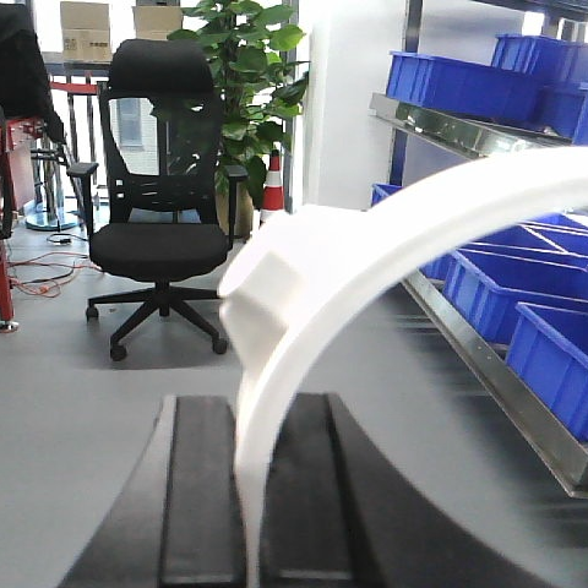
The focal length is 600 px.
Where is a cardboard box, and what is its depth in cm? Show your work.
Position in the image: (156, 21)
Opposite edges: (135, 23), (181, 23)
Apparent size = 181 - 135 = 46 px
Real size ≈ 23.8 cm
Depth = focal length · real size / apparent size = 600 · 23.8 / 46 = 310.4 cm
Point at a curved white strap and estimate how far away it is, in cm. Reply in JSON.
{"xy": [316, 263], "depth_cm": 8.9}
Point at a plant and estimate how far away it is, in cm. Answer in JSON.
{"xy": [243, 36], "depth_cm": 307.3}
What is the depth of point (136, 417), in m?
1.86
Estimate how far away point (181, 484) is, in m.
0.09
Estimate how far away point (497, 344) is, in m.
1.64
